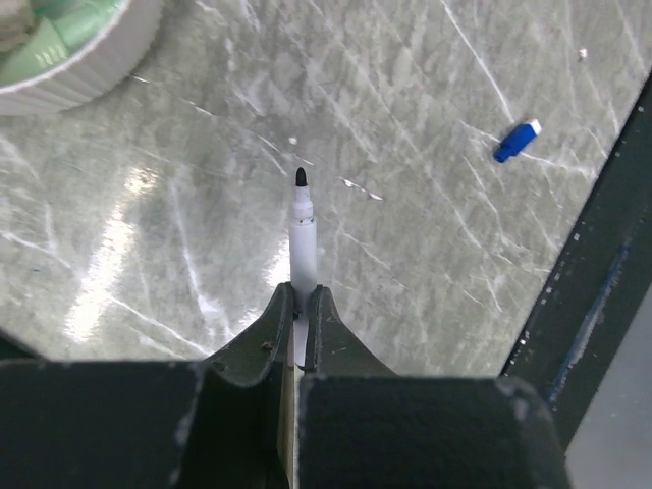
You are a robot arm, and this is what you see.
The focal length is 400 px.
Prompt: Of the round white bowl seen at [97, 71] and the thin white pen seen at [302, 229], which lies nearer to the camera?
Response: the thin white pen

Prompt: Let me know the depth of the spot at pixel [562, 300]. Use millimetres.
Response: 358 mm

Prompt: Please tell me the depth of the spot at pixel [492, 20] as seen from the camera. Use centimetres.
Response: 28.1 cm

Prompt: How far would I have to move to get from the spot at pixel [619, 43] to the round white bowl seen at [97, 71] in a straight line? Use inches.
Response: 14.9 in

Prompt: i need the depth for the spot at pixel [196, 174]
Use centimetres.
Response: 24.3 cm

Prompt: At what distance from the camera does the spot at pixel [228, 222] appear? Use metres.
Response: 0.255 m

